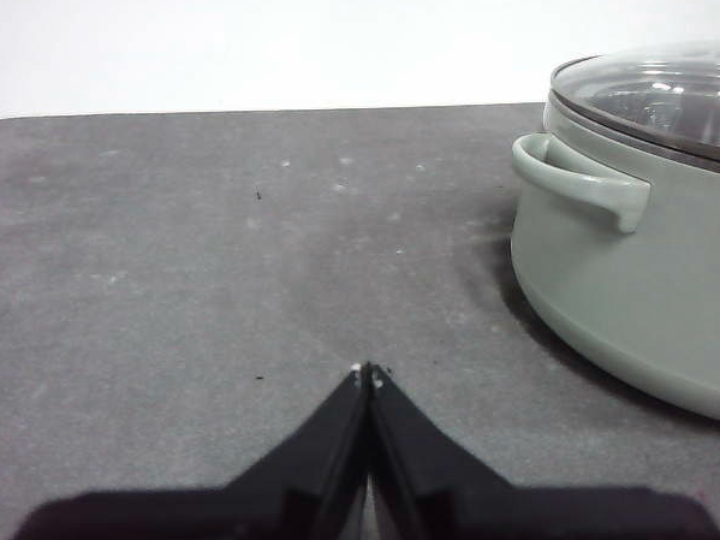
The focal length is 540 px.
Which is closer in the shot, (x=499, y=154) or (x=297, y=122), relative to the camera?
(x=499, y=154)

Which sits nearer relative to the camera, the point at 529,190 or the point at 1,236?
the point at 529,190

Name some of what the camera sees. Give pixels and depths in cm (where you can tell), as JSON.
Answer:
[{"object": "tabletop", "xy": [214, 249], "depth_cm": 42.5}, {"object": "lid", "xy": [665, 93]}, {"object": "pot", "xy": [647, 285], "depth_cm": 25.0}]

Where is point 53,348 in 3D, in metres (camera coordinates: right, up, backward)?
(-0.179, -0.046, -0.322)

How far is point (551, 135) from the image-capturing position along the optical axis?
11.43 inches

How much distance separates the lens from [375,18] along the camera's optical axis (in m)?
0.720

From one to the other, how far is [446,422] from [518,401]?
0.044m

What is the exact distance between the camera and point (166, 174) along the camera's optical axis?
55.1cm

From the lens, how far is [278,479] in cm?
8.0

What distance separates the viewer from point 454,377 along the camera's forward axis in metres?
0.308

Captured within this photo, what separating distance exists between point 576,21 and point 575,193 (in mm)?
639

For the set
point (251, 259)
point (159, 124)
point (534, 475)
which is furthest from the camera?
point (159, 124)

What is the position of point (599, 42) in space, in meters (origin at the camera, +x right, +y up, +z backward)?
(0.342, 0.325, -0.783)

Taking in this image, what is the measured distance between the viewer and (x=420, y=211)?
48.9cm

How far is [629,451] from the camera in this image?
265 mm

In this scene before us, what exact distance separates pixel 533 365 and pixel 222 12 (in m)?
0.593

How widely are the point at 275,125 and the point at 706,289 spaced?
0.558 m

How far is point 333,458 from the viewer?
0.086m
